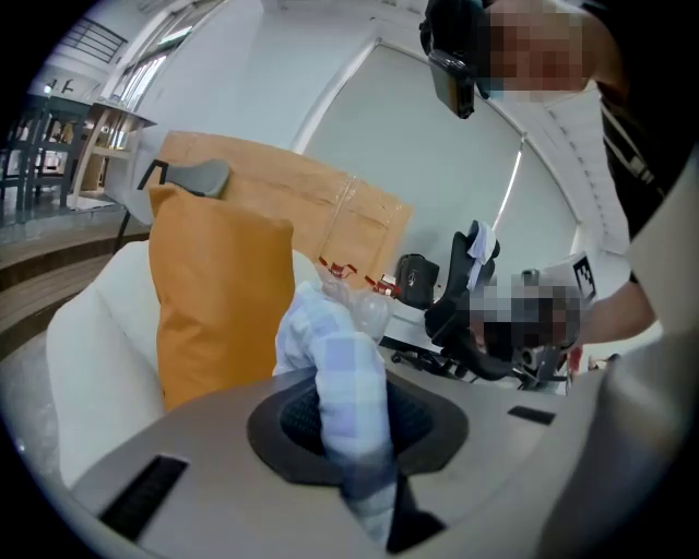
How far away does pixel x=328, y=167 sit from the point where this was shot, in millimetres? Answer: 837 mm
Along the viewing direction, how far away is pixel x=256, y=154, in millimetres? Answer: 770 mm
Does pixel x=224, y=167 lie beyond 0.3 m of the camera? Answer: yes
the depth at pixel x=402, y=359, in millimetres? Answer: 1081 mm
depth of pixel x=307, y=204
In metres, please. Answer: 0.882 m
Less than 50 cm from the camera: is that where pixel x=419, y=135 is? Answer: no
